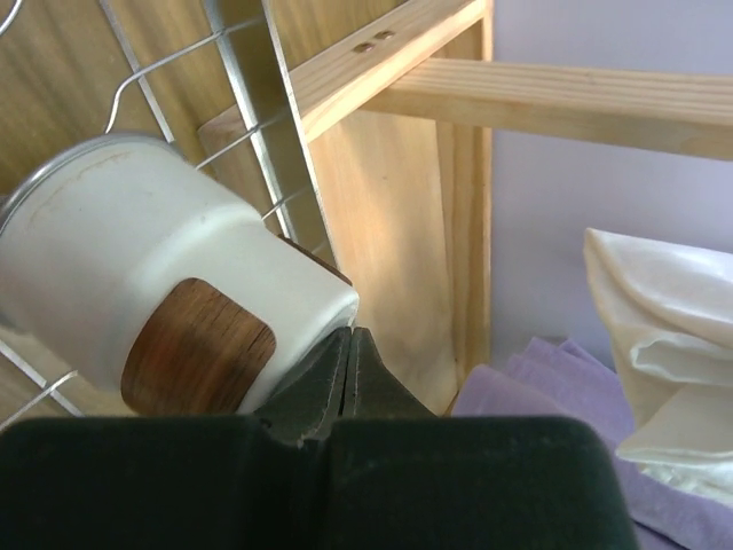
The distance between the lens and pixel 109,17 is 178 mm.
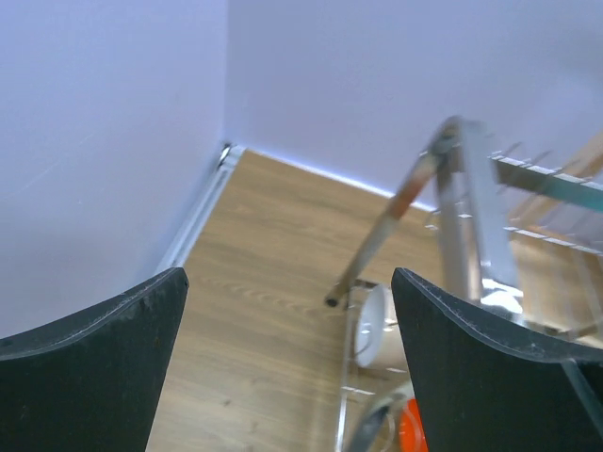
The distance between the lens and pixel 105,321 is 91 mm.
